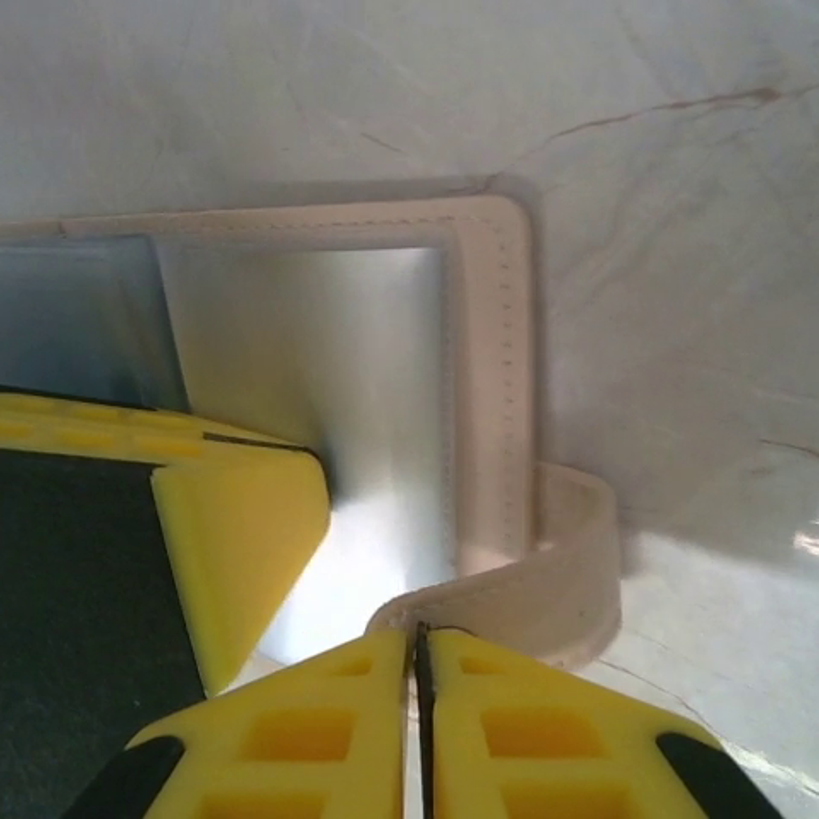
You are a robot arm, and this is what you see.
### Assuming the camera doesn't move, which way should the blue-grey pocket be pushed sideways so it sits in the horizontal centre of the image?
Right.

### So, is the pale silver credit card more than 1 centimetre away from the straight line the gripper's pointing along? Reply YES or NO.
YES.

